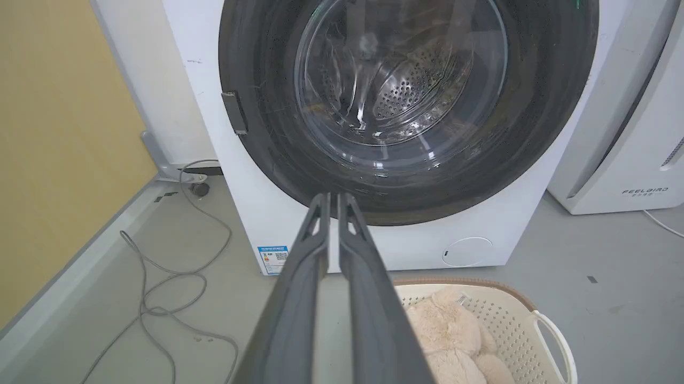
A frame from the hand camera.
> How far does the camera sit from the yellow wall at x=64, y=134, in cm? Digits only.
68.4
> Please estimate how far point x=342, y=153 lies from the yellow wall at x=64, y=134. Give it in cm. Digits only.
79.4
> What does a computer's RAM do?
RAM temporarily holds the data and programs a computer is using so it can reach them quickly.
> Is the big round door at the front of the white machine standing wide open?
No, the round door looks closed.
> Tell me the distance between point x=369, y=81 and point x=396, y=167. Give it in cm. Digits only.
15.9
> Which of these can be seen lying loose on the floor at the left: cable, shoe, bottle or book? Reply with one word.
Cable
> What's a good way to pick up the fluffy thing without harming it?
Grip its soft body gently.
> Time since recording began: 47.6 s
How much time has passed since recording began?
It has been 47.6 seconds since recording began.
